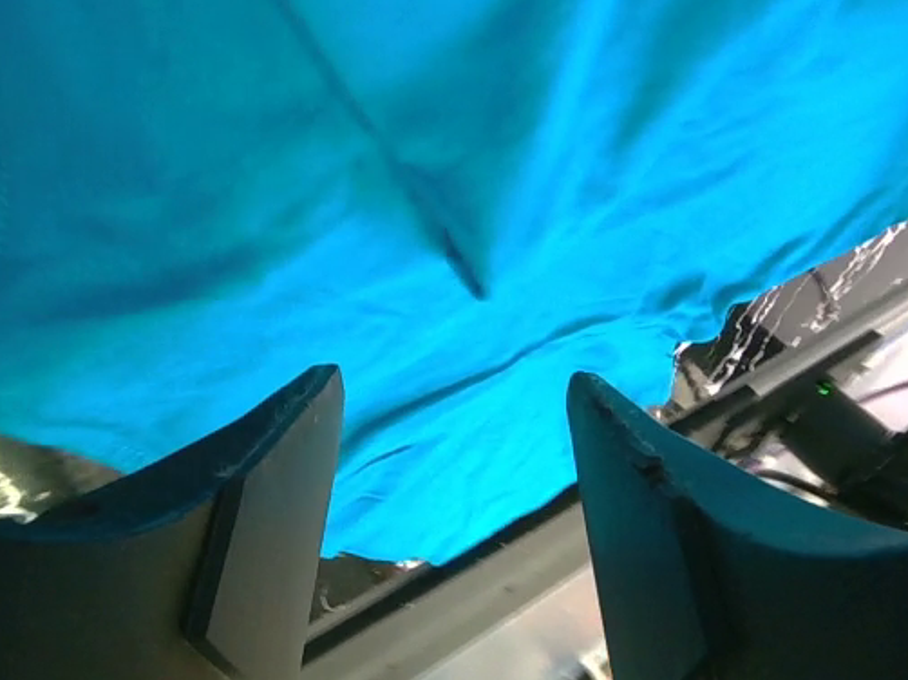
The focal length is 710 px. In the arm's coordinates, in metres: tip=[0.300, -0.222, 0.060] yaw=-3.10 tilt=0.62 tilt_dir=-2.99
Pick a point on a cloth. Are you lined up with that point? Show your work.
Cloth: pixel (463, 127)
Spot straight below the gripper: (348, 259)
Gap right in the picture ≈ 0.031 m
Gap up in the picture ≈ 0.030 m
Picture right, in the arm's axes = (cos(yaw), sin(yaw)) = (cos(-3.10), sin(-3.10)) = (-0.999, -0.042)
Picture up, in the arm's axes = (-sin(yaw), cos(yaw)) = (0.042, -0.999)
Move = gap right × picture right + gap up × picture up = 0.031 × (-0.999, -0.042) + 0.030 × (0.042, -0.999) = (-0.030, -0.031) m
New position = tip + move = (0.300, -0.222) + (-0.030, -0.031) = (0.270, -0.253) m
Length of the move = √((-0.030)² + (-0.031)²) = 0.043 m
Lined up (within 0.02 m)? 0.043 ≥ 0.02, so no
